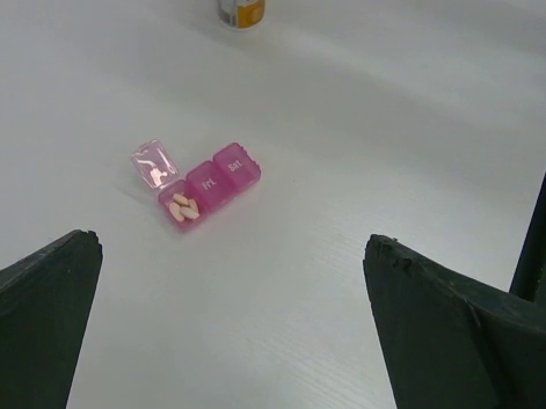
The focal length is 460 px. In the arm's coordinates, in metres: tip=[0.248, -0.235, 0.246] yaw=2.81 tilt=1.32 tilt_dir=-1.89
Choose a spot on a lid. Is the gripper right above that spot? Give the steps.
Lid: at (151, 159)
Going straight down, the gripper lands at: (245, 335)
Gap right in the picture ≈ -0.076 m
Gap up in the picture ≈ 0.135 m
Picture right, in the arm's axes = (cos(yaw), sin(yaw)) = (cos(2.81), sin(2.81)) = (-0.946, 0.326)
Picture up, in the arm's axes = (-sin(yaw), cos(yaw)) = (-0.326, -0.946)
Move = gap right × picture right + gap up × picture up = -0.076 × (-0.946, 0.326) + 0.135 × (-0.326, -0.946) = (0.028, -0.152) m
Target = tip + move = (0.248, -0.235) + (0.028, -0.152) = (0.276, -0.387) m
Distance to move = √(0.028² + (-0.152)²) = 0.155 m
Lined up (within 0.02 m)? 0.155 ≥ 0.02, so no
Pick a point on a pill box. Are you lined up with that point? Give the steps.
Pill box: at (220, 179)
Going straight down, the gripper lands at: (245, 335)
Gap right in the picture ≈ -0.020 m
Gap up in the picture ≈ 0.124 m
Picture right, in the arm's axes = (cos(yaw), sin(yaw)) = (cos(2.81), sin(2.81)) = (-0.946, 0.326)
Picture up, in the arm's axes = (-sin(yaw), cos(yaw)) = (-0.326, -0.946)
Move = gap right × picture right + gap up × picture up = -0.020 × (-0.946, 0.326) + 0.124 × (-0.326, -0.946) = (-0.022, -0.124) m
Target = tip + move = (0.248, -0.235) + (-0.022, -0.124) = (0.226, -0.359) m
Distance to move = √((-0.022)² + (-0.124)²) = 0.126 m
Lined up (within 0.02 m)? 0.126 ≥ 0.02, so no
